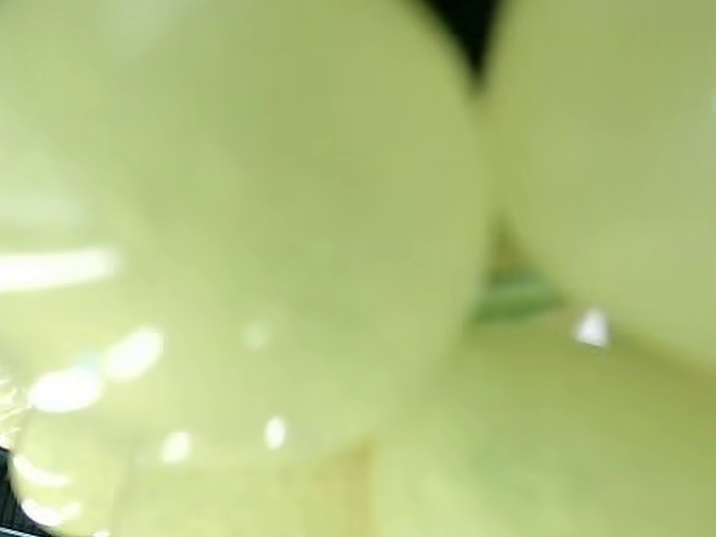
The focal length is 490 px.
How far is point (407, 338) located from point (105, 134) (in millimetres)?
34

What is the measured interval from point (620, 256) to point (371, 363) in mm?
25

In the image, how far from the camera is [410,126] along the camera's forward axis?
0.159ft

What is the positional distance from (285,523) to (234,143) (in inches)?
1.54

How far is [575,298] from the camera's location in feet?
0.177

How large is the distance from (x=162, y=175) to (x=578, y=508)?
0.048 metres

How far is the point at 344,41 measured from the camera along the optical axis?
46 millimetres

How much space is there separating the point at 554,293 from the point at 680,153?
0.051 feet

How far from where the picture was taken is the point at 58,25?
4.1cm

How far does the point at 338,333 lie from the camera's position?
0.049 m

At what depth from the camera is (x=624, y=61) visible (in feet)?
0.154

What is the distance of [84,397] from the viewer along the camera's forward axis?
0.048 metres

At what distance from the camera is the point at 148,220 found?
0.044 metres

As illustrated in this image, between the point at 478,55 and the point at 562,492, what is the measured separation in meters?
0.042

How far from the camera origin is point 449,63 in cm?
4.9

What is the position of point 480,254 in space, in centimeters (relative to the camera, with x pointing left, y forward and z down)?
(-1.2, 5.2, -0.1)

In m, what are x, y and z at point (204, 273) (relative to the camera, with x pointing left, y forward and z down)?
(0.014, 0.045, 0.000)

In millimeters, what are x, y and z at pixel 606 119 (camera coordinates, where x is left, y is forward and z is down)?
(-21, 48, -13)
